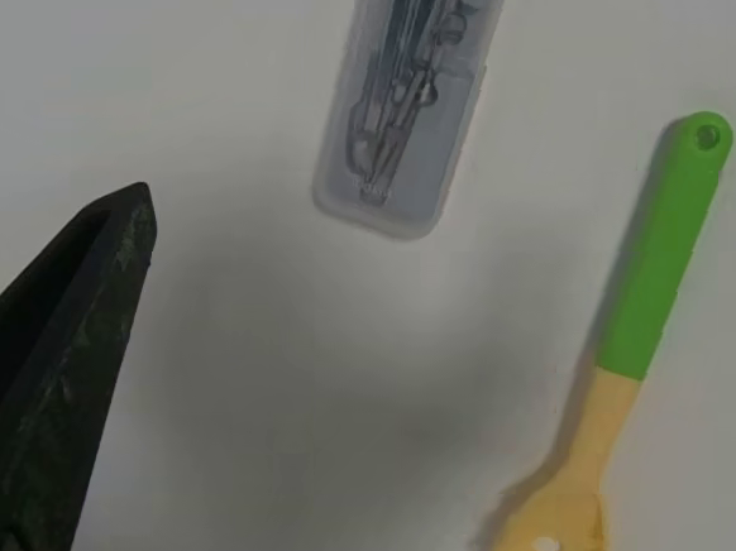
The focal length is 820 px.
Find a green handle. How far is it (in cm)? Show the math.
Position in the image: (701, 140)
Edge pixels: (615, 373), (711, 112)
Span in the image = √((711 - 615)² + (373 - 112)²) = 278 px
Real span ≈ 7.8 cm
Distance = focal length × real span / span in the image = 820 × 7.8 / 278 = 23.0 cm
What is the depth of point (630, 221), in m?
0.233
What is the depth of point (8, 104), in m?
0.271
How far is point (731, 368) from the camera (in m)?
0.242
